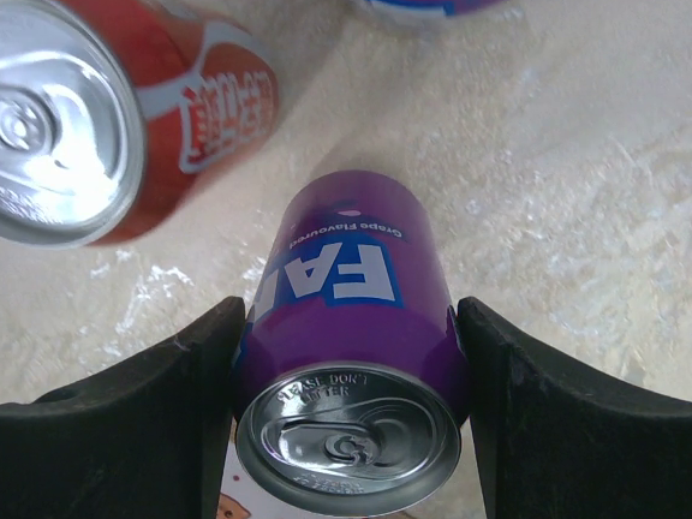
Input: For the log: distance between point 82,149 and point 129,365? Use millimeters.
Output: Close to 46 millimeters.
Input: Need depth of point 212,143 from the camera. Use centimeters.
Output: I'd estimate 12.1 centimeters.
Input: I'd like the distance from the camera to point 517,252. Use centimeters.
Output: Its depth is about 22.0 centimeters.
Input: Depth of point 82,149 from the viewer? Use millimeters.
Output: 100 millimeters from the camera.
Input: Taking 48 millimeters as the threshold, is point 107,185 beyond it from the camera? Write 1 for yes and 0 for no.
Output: 1
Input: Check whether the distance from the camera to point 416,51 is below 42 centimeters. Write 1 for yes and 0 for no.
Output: 1
